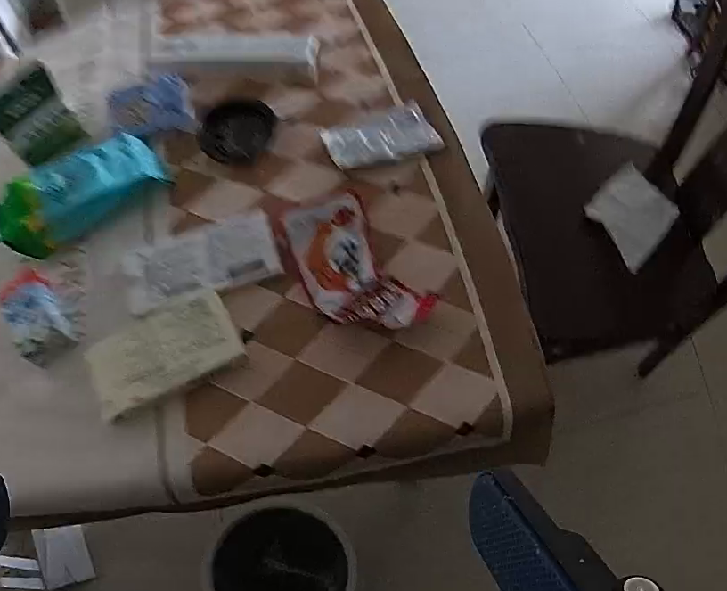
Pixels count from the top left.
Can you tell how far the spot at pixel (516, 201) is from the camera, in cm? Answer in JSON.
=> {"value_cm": 93.8}
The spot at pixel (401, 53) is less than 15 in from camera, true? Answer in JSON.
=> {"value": false}
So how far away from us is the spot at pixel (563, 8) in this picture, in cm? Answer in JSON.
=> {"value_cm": 181.6}
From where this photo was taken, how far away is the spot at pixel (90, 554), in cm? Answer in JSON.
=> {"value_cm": 104.2}
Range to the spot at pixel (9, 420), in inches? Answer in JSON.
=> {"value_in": 16.9}
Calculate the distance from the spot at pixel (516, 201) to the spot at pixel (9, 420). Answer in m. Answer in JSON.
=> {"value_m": 0.837}
